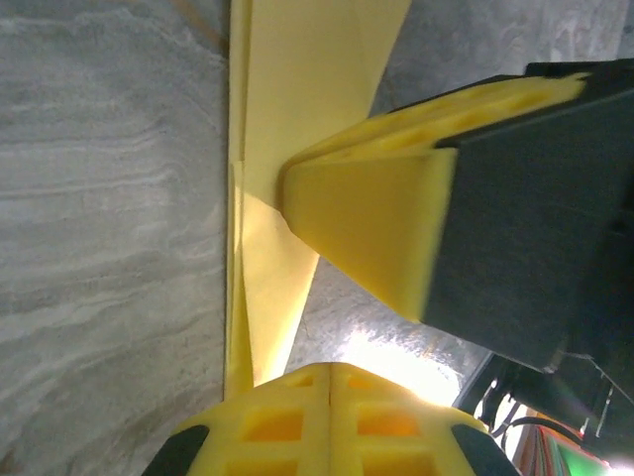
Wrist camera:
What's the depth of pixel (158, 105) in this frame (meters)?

About 0.071 m.

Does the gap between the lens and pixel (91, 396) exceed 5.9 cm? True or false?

True.

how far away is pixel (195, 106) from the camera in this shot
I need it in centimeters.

Looks like 7.6 cm.

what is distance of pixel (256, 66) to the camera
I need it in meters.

Roughly 0.082 m from the viewpoint.

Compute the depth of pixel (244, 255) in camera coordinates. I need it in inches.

About 3.7 in.

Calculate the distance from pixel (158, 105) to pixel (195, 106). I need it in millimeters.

Around 7 mm, point to point.

